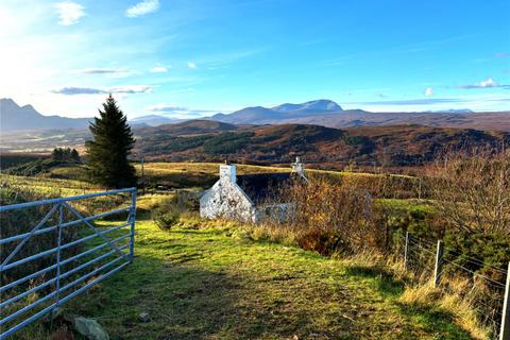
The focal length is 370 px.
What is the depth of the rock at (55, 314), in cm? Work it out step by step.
Endpoints: (46, 316), (63, 311)
True size ≈ 26.6 cm
Apparent size = √((63 - 46)² + (316 - 311)²) = 18 px
Depth = focal length · true size / apparent size = 370 · 26.6 / 18 = 546.8 cm
